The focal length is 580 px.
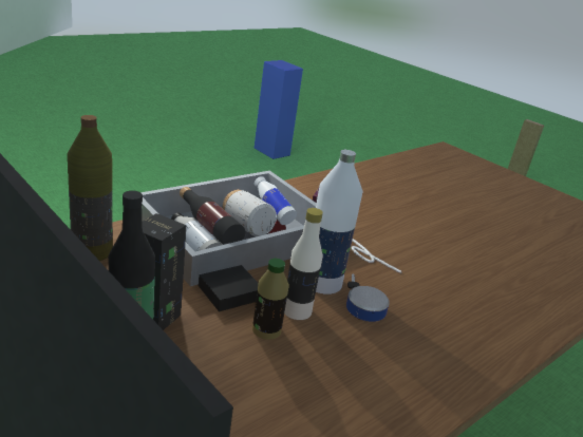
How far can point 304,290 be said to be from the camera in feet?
3.718

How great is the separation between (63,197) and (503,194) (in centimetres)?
191.6

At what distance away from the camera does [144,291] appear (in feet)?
3.111

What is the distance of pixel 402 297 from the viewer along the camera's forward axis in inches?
50.83

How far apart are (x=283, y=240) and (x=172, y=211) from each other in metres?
0.319

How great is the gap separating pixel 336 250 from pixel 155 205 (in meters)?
0.483

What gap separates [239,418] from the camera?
92.4cm

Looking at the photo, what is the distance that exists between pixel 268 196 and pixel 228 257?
0.224 meters

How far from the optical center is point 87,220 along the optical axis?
1.188 meters

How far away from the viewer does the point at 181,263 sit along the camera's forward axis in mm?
1057

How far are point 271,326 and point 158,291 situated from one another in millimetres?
221

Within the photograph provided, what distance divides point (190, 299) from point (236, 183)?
17.69 inches

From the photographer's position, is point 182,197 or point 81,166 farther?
point 182,197

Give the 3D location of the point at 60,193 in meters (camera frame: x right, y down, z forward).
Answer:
(-1.095, -0.118, 2.716)

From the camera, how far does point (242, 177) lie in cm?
154.3

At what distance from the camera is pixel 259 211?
1320 millimetres

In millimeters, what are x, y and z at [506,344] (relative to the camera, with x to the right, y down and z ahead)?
(432, 254, 1195)

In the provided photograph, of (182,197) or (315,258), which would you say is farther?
(182,197)

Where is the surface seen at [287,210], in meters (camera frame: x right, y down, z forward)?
(-0.010, -0.019, 1.366)

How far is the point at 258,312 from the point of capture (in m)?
1.083
